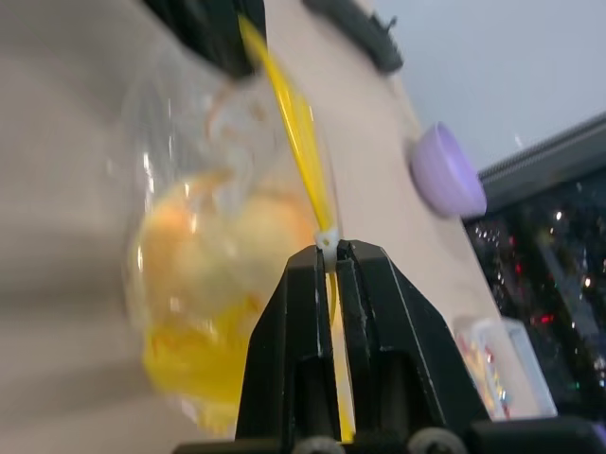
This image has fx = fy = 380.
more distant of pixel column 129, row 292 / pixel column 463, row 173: pixel column 463, row 173
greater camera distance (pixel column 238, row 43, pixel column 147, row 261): pixel column 147, row 261
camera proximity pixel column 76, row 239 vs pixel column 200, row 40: pixel column 200, row 40
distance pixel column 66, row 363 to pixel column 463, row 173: 48.7 centimetres
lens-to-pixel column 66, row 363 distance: 12.3 centimetres
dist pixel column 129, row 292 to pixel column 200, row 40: 9.8 centimetres
